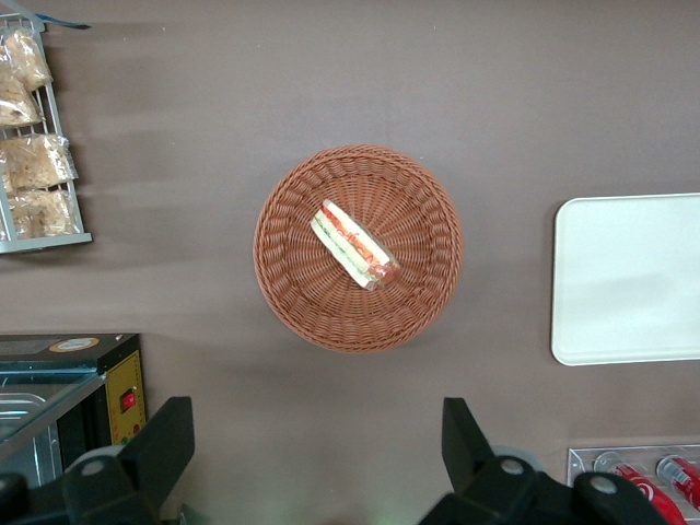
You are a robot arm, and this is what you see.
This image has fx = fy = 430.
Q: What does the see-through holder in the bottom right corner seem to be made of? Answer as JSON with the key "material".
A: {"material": "clear plastic"}
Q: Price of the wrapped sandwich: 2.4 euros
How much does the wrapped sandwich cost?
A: The wrapped sandwich costs 2.4 euros.
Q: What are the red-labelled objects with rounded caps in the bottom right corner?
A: Bottles of drink
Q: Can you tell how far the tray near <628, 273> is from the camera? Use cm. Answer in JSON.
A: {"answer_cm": 63.4}
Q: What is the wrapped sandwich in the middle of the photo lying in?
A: A round woven basket
